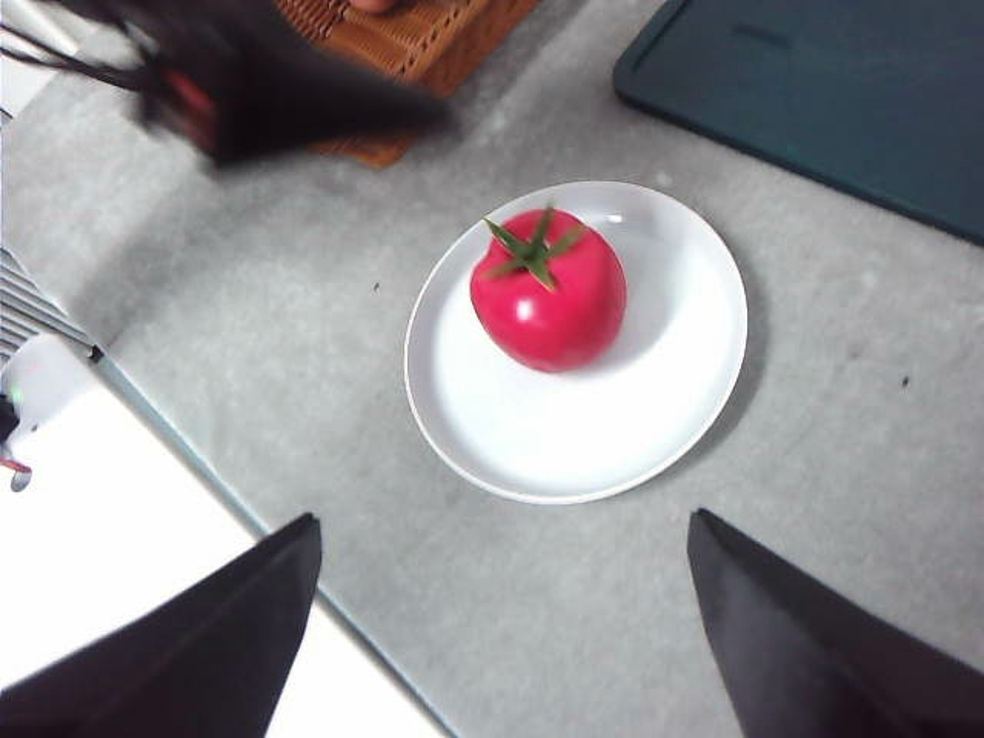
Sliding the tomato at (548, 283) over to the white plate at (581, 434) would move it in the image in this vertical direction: down.
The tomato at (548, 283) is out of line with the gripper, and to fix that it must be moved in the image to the left.
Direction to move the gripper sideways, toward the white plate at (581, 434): right.
